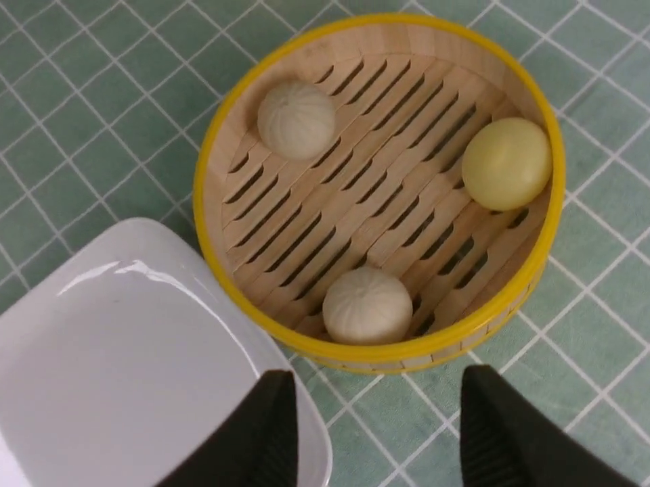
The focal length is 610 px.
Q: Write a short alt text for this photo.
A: Three round buns sit in a bamboo steamer basket beside a smooth white tray.
Q: What's the depth to the basket at (379, 356)?
A: about 33.4 centimeters
Q: Tell me the distance from the viewpoint to the point at (264, 456).
A: about 8.8 centimeters
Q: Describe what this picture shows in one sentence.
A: Seen from above, a slatted bamboo steamer holding two whitish buns and one pale yellow bun rests on green tiles next to a white tray, with dark gripper fingers at the bottom edge.
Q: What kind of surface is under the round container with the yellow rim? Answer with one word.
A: Tiles
